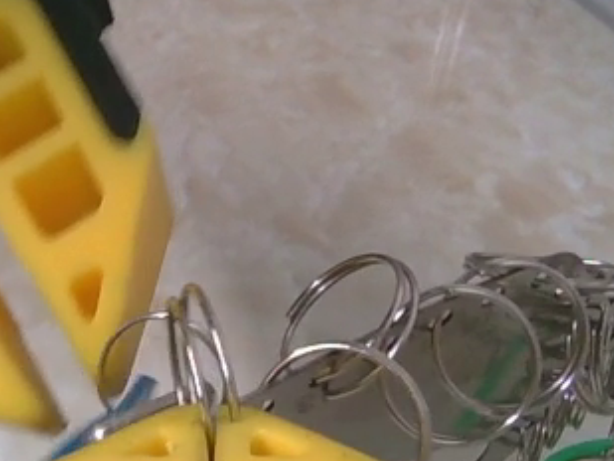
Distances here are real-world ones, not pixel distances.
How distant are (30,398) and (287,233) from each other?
35.6 centimetres

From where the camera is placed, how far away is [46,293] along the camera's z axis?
0.341 feet

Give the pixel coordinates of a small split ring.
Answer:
(207,354)

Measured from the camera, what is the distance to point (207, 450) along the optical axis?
0.265 ft

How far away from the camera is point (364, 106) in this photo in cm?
55.7

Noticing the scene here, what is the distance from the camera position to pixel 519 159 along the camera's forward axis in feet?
1.756

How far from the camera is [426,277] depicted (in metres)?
0.450

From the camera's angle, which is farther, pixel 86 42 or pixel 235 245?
pixel 235 245

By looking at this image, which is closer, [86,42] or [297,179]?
[86,42]

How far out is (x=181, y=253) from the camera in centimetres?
43.7

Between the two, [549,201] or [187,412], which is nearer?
[187,412]

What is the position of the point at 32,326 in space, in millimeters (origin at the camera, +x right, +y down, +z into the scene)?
(-138, 49, 386)

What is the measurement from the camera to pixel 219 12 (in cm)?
62.7

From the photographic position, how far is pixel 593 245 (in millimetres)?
485

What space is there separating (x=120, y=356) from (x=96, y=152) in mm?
29

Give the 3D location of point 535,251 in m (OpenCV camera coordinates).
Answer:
(0.131, 0.011, 0.474)

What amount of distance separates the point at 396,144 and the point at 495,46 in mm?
164

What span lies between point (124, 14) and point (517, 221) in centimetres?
34.0
